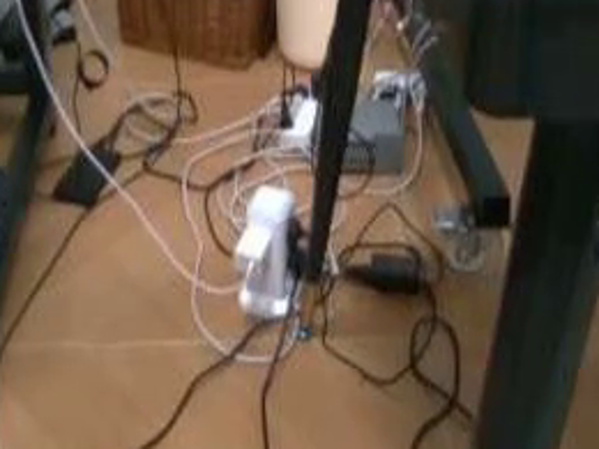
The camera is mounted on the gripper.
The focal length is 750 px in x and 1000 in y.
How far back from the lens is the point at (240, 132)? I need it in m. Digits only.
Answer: 1.74
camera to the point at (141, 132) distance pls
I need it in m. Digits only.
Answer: 1.73
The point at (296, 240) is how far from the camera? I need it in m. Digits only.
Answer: 1.29
